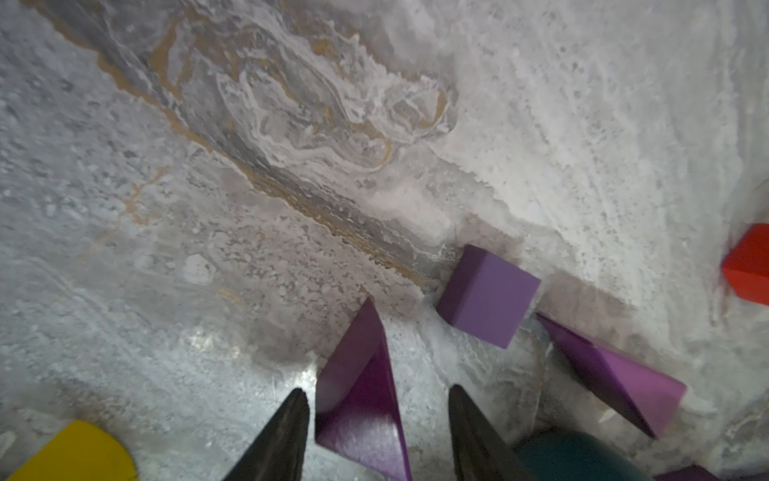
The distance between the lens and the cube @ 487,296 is 10 cm.
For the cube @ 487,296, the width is 3 cm.
